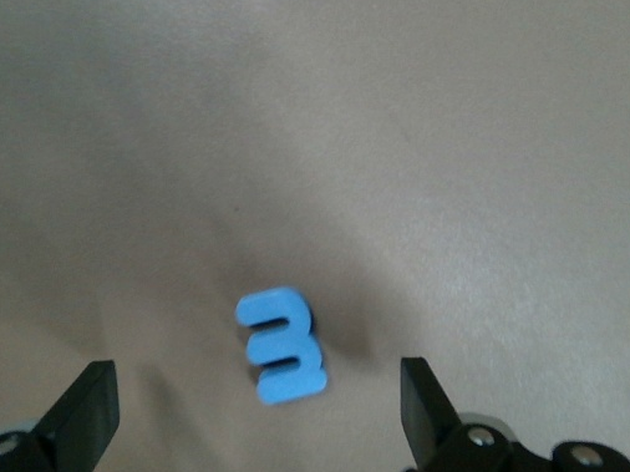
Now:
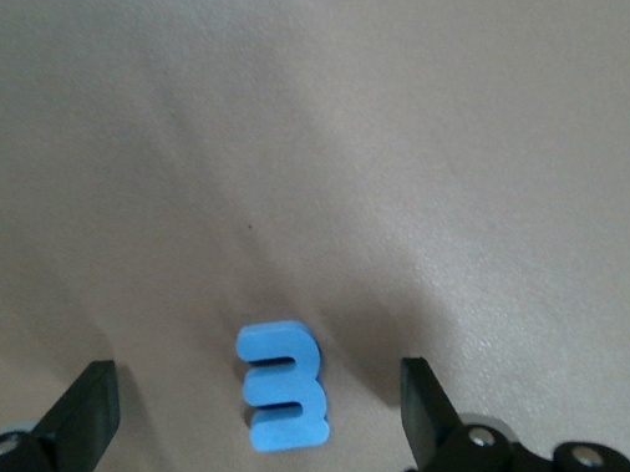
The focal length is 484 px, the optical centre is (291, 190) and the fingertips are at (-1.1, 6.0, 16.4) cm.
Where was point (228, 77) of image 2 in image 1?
[202, 82]
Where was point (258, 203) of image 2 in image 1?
[241, 188]
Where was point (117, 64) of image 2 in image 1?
[106, 83]
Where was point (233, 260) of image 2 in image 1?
[225, 238]
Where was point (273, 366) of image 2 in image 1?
[271, 327]
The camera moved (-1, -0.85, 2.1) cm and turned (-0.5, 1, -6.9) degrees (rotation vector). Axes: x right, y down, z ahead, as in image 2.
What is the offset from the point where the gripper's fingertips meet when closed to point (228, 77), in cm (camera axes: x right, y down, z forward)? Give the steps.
In image 1: (202, 82)
Lens distortion: small
Corrected for the turn = (202, 82) rotated by (0.5, -1, 6.9) degrees = (207, 67)
Parallax in x = 207 − 228 = -21 px
Pixels from centre = 207 − 291 = -84 px
Depth = (focal length × move right − pixels from centre × move ahead) ÷ parallax = (484 × (-1) − (-84) × 2.1) ÷ (-21) = (-484 − (-176.4)) ÷ (-21) = -307.6 ÷ (-21) = 14.6 cm
Right of the camera = (x − centre x) × depth ÷ focal length = (228 − 291) × 14.6 ÷ 484 = -1.9 cm
Down from the camera = (y − centre y) × depth ÷ focal length = (77 − 190) × 14.6 ÷ 484 = -3.4 cm
Offset = (right, down, depth) − fingertips = (-1.9, -3.4, 14.6) − (-1.1, 6.0, 16.4) = (-0.8, -9.4, -1.8) cm
Between the fingers? no
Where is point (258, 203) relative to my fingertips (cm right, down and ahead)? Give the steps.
In image 1: (241, 188)
Lens distortion: small
Corrected for the turn = (241, 188) rotated by (0.5, -1, 6.9) degrees = (233, 177)
Parallax in y = 177 − 203 = -26 px
Pixels from centre = 177 − 190 = -13 px
Depth = (focal length × move down − pixels from centre × move ahead) ÷ parallax = (484 × (-0.85) − (-13) × 2.1) ÷ (-26) = (-411.4 − (-27.3)) ÷ (-26) = -384.1 ÷ (-26) = 14.8 cm
Right of the camera = (x − centre x) × depth ÷ focal length = (258 − 291) × 14.8 ÷ 484 = -1.0 cm
Down from the camera = (y − centre y) × depth ÷ focal length = (203 − 190) × 14.8 ÷ 484 = 0.4 cm
Offset = (right, down, depth) − fingertips = (-1.0, 0.4, 14.8) − (-1.1, 6.0, 16.4) = (0.1, -5.6, -1.6) cm
Between the fingers? no
